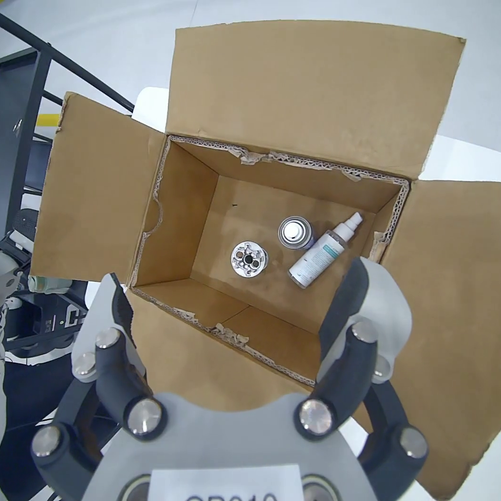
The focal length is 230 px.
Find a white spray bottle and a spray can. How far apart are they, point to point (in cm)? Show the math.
White spray bottle: at (321, 255), depth ~ 34.4 cm
Spray can: at (294, 232), depth ~ 33.0 cm
Offset across the image ~ 5.7 cm
Depth offset = 34.4 - 33.0 = 1.4 cm
Straight-line distance = sqrt(offset across the image**2 + depth offset**2) = sqrt(5.7**2 + 1.4**2) = 5.9 cm
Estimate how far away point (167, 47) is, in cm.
125.4
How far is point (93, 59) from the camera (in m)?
1.49
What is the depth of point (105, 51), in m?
1.45
